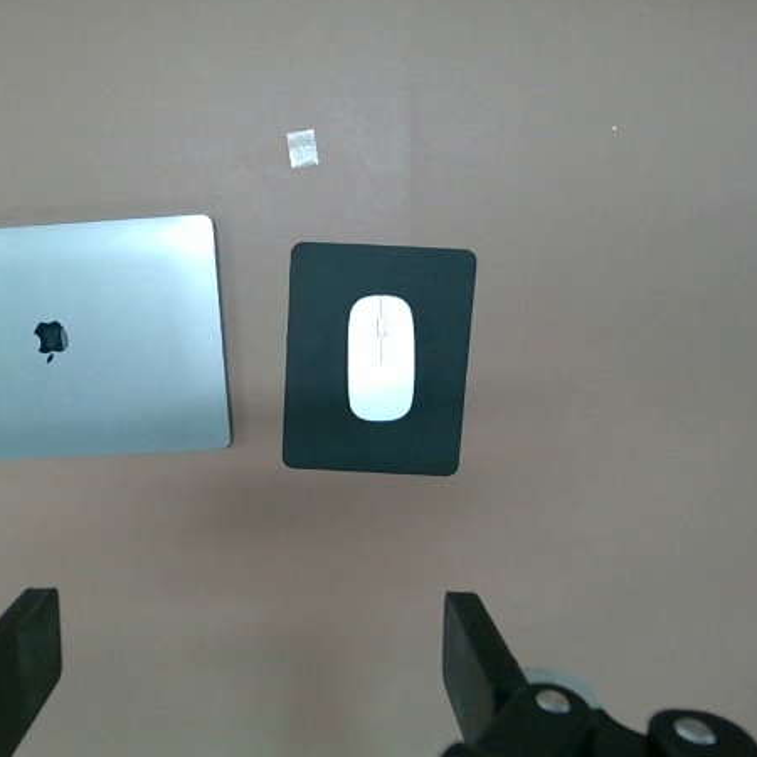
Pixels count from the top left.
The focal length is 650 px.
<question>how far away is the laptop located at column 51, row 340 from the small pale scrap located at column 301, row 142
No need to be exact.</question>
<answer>28 centimeters.</answer>
